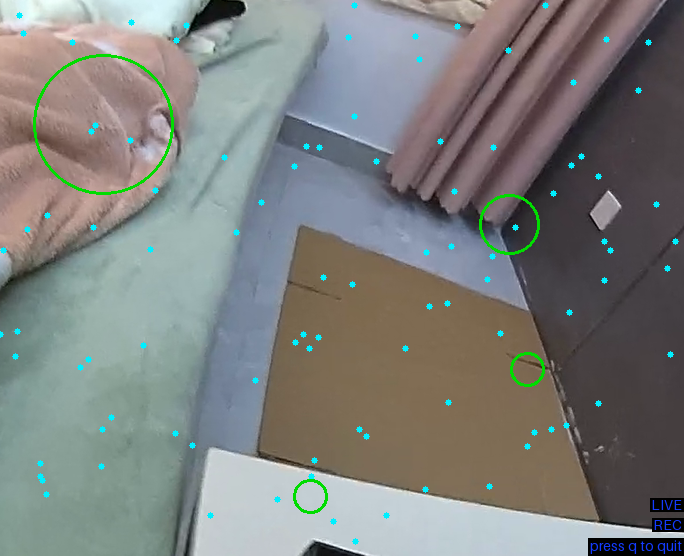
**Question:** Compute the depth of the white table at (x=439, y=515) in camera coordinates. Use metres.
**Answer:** 0.282 m

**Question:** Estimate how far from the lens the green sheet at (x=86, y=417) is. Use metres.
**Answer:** 0.252 m

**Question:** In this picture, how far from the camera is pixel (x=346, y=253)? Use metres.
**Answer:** 1.342 m

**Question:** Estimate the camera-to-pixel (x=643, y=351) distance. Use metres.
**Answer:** 0.999 m

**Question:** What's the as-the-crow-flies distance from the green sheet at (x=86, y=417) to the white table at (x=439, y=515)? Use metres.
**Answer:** 0.202 m

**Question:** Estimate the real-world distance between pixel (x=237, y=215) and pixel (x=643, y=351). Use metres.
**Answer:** 0.902 m

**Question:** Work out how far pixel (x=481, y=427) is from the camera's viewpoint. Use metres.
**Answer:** 1.024 m

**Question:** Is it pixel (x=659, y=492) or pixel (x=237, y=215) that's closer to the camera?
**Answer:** pixel (x=237, y=215)

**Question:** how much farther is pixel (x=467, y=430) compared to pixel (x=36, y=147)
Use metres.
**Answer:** 0.672 m

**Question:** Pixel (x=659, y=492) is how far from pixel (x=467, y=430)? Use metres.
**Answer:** 0.393 m

